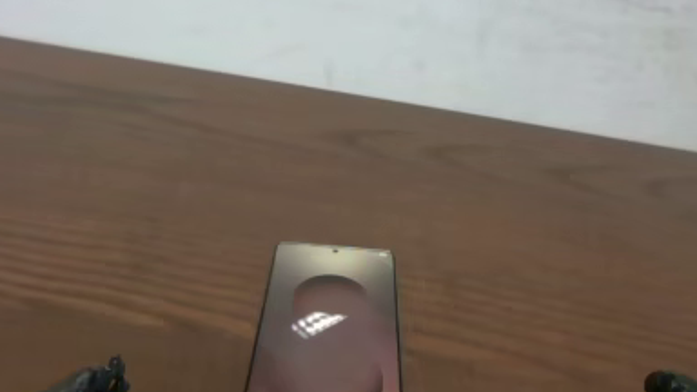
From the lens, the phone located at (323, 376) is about 29 cm away.
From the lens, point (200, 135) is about 50 cm away.
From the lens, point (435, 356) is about 32 cm away.
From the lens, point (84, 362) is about 30 cm away.
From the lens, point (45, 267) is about 35 cm away.
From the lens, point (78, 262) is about 35 cm away.
